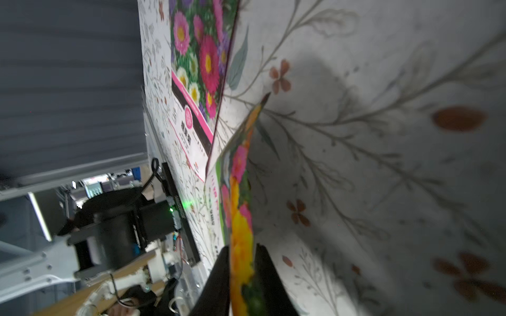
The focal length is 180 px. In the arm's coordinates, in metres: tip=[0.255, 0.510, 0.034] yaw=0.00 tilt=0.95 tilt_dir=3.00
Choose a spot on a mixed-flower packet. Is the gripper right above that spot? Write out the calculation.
Mixed-flower packet: pixel (203, 20)
Spot straight below the gripper: (275, 237)
Error right in the image ≈ -0.074 m
Error up in the image ≈ 0.120 m
Image right, in the arm's axes = (cos(yaw), sin(yaw)) = (cos(0.00), sin(0.00)) = (1.000, 0.000)
Image up, in the arm's axes = (-sin(yaw), cos(yaw)) = (0.000, 1.000)
Move = error right * image right + error up * image up = -0.074 * (1.000, 0.000) + 0.120 * (0.000, 1.000) = (-0.074, 0.120) m
New position = tip + move = (0.255, 0.510) + (-0.074, 0.120) = (0.181, 0.630) m
Distance to move = sqrt((-0.074)^2 + 0.120^2) = 0.141 m
Lined up (within 0.02 m)? 0.141 >= 0.02, so no
